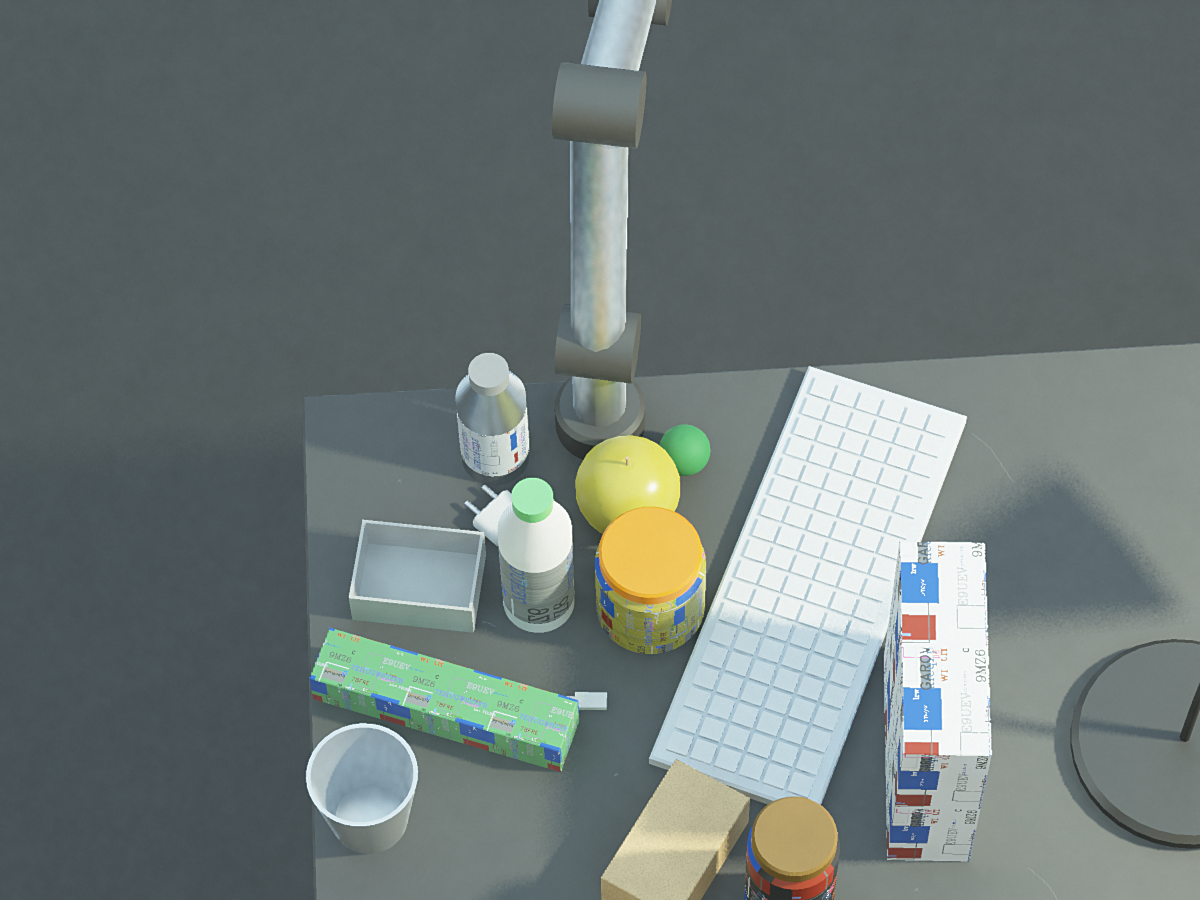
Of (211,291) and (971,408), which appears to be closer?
(971,408)

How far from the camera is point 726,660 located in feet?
8.62

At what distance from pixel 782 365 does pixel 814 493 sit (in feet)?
3.08

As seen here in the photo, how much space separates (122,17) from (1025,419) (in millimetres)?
1471

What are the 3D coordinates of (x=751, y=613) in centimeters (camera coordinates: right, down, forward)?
(11.4, 12.3, 264.2)

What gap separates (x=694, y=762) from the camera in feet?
8.48

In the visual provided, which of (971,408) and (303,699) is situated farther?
(303,699)

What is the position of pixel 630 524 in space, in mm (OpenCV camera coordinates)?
(23, 55, 2590)

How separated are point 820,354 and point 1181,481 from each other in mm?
951

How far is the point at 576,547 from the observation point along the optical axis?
2.69 metres

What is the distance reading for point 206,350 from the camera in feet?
11.94

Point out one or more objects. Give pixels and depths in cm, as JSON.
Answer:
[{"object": "ball", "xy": [686, 448], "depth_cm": 268.7}]

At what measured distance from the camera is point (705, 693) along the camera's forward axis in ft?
8.56

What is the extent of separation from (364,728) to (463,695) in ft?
0.30

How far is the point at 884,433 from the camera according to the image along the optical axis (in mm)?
2715

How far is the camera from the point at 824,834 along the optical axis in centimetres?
241.3

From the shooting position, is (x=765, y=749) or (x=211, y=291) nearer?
(x=765, y=749)

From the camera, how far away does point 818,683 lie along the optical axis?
261.3 centimetres
